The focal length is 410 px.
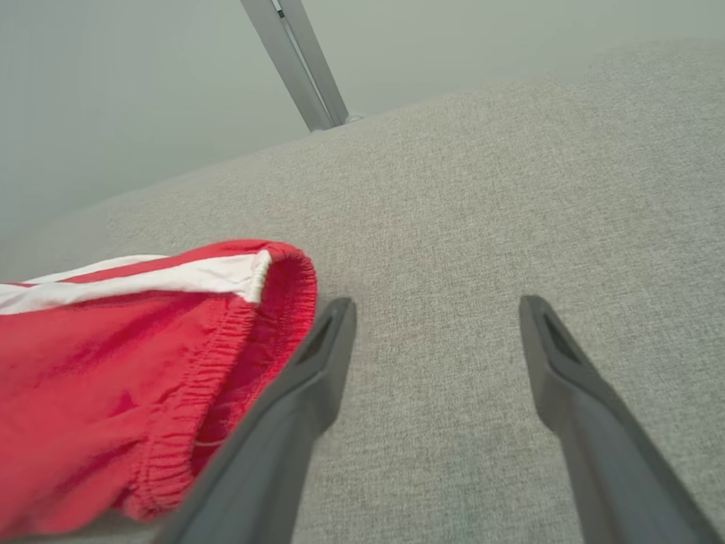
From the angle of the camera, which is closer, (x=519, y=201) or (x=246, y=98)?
(x=519, y=201)

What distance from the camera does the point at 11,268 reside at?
37.5 cm

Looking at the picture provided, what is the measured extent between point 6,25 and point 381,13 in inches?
18.16

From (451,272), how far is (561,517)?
0.350 ft

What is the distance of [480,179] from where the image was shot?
0.23m

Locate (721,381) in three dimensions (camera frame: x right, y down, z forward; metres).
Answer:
(0.120, 0.037, 0.122)

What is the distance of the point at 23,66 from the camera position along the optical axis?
0.58 metres

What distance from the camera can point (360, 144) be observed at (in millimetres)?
313

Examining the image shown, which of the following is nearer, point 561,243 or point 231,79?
point 561,243

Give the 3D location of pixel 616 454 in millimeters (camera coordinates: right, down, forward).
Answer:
(41, 29, 61)

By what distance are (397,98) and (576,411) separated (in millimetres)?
605

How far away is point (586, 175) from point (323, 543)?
20.3 cm

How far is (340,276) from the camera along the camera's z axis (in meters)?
0.21

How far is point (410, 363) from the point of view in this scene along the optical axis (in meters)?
0.17

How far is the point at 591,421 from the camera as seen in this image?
6.7 cm

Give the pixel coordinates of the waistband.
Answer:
(255, 345)

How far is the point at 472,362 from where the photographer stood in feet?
0.52

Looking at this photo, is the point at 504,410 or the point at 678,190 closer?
the point at 504,410
